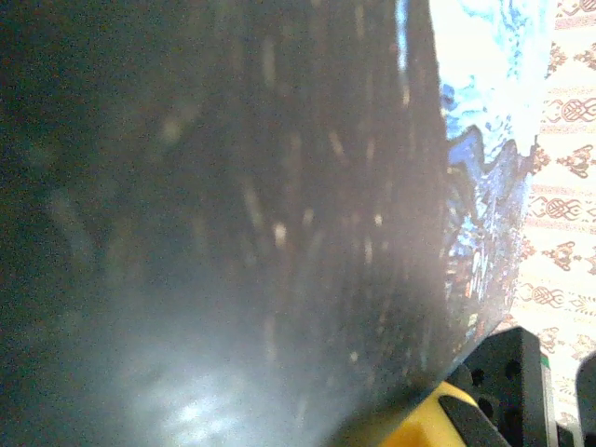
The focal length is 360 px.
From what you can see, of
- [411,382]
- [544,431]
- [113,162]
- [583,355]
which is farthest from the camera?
[583,355]

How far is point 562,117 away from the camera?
20.24 inches

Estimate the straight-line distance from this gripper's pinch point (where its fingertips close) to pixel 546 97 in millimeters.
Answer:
594

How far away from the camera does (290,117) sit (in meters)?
0.04

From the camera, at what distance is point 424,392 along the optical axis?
64mm

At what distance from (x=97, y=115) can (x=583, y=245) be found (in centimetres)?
65.6

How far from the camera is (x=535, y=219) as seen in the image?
555 millimetres

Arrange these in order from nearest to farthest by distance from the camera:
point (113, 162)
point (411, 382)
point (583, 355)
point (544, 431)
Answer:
point (113, 162)
point (411, 382)
point (544, 431)
point (583, 355)

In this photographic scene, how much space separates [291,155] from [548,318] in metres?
0.67

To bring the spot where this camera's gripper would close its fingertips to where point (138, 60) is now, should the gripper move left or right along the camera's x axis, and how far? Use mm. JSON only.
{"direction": "left", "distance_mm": 16}

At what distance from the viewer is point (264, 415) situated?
0.132ft

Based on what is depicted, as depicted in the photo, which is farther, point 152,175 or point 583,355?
point 583,355

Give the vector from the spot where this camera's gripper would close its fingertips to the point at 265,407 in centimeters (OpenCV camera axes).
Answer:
(-0.6, -1.4, -5.4)

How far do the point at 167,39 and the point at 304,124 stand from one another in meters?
0.02

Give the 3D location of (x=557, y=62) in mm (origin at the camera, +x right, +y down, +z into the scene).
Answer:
(362, -228, 508)

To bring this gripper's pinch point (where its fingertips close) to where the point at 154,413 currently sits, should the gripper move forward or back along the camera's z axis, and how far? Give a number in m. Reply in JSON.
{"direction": "back", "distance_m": 0.060}

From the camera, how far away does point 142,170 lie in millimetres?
32

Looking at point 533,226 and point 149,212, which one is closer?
point 149,212

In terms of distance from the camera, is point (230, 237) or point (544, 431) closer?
point (230, 237)

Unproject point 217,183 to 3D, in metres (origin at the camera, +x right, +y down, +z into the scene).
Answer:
(-0.008, -0.004, 0.036)

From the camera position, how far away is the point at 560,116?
1.691ft

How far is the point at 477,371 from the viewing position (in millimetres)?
127

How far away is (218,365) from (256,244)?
0.01 meters

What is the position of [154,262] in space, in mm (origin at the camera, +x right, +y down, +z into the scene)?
(-13, 3, 33)

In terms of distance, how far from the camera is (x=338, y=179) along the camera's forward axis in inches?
1.76

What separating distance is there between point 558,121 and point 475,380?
21.19 inches
